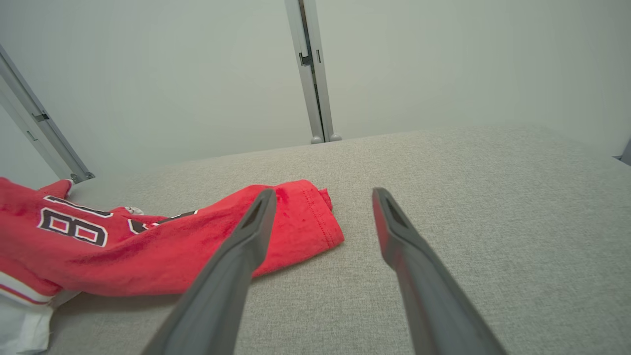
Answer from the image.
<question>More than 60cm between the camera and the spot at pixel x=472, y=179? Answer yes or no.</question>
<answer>No</answer>
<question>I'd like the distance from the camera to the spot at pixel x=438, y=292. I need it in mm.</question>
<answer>64</answer>
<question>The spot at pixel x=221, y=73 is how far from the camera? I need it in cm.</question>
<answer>75.3</answer>
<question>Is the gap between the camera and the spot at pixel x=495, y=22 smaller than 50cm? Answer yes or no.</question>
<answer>No</answer>
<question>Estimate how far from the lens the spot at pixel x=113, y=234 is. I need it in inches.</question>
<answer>9.4</answer>
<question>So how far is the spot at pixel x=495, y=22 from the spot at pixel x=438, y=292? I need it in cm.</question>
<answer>83.9</answer>
